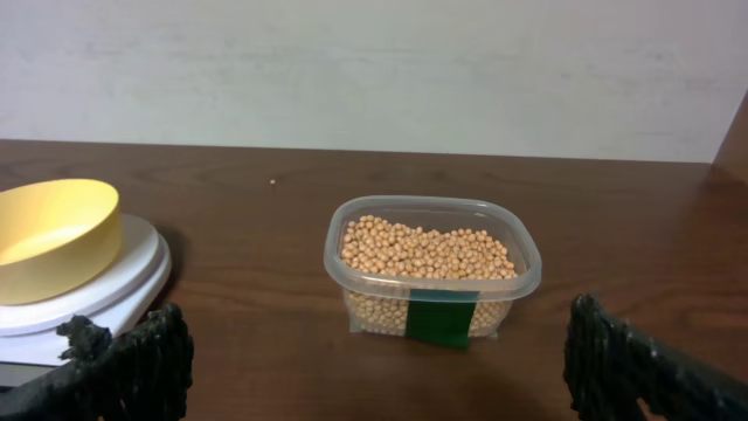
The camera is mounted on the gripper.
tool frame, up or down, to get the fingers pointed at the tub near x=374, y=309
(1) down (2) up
(1) down
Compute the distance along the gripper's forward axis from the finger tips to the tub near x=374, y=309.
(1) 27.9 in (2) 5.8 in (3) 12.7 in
(2) 5.8 in
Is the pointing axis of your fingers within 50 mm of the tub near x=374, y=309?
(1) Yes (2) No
(2) No
